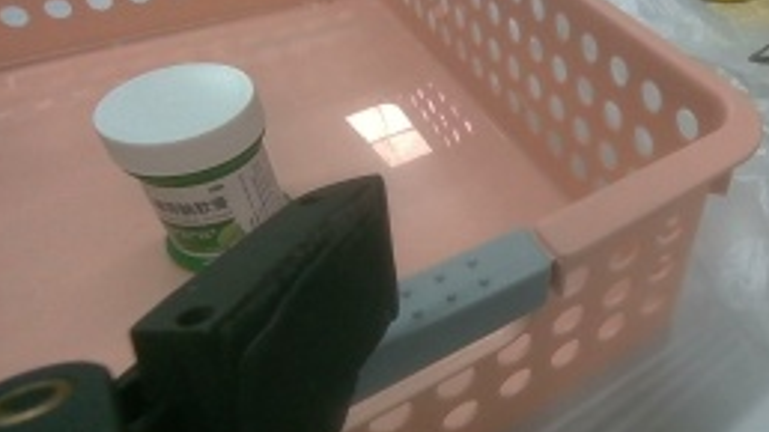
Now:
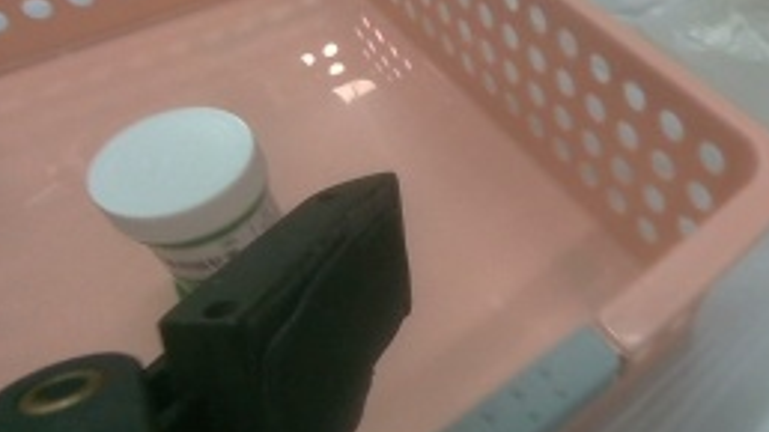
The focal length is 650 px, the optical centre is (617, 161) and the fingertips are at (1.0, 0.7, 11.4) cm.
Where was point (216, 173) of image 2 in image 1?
[216, 112]
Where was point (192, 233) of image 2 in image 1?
[183, 169]
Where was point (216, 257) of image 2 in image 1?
[202, 203]
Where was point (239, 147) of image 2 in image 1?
[242, 93]
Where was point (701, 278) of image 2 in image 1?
[646, 205]
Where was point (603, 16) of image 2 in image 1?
out of view
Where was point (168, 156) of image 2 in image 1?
[173, 96]
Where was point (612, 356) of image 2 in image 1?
[544, 260]
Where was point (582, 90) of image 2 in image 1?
[574, 75]
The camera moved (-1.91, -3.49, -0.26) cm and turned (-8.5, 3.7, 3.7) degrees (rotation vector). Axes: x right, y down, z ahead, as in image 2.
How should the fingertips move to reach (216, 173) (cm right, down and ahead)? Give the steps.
Same point in image 1: (216, 112)
Lens distortion: small
Without the rotation = (216, 112) rotated by (8.5, -3.7, -3.7) degrees = (141, 38)
Shift in y = 38 − 173 = -135 px
Pixels from centre = 38 − 161 = -123 px
Depth = (focal length × move down − pixels from centre × move ahead) / shift = (650 × (-3.49) − (-123) × (-0.26)) / (-135) = (-2268.5 − 31.98) / (-135) = -2300.48 / (-135) = 17.0 cm
Right of the camera = (x − centre x) × depth / focal length = (216 − 617) × 17.0 / 650 = -10.5 cm
Down from the camera = (y − centre y) × depth / focal length = (173 − 161) × 17.0 / 650 = 0.3 cm
From the fingertips = (right, down, depth) − fingertips = (-10.5, 0.3, 17.0) − (1.0, 0.7, 11.4) = (-11.5, -0.4, 5.6) cm
Would closing now pinch that exact spot? no
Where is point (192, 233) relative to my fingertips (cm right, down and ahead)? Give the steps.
Same point in image 1: (183, 169)
Lens distortion: small
Without the rotation = (183, 169) rotated by (8.5, -3.7, -3.7) degrees = (115, 101)
Shift in y = 101 − 233 = -132 px
Pixels from centre = 101 − 161 = -60 px
Depth = (focal length × move down − pixels from centre × move ahead) / shift = (650 × (-3.49) − (-60) × (-0.26)) / (-132) = (-2268.5 − 15.6) / (-132) = -2284.1 / (-132) = 17.3 cm
Right of the camera ≈ -11.5 cm
Down from the camera ≈ 1.9 cm
From the fingertips = (right, down, depth) − fingertips = (-11.5, 1.9, 17.3) − (1.0, 0.7, 11.4) = (-12.5, 1.2, 5.9) cm
Would closing now pinch that exact spot? no
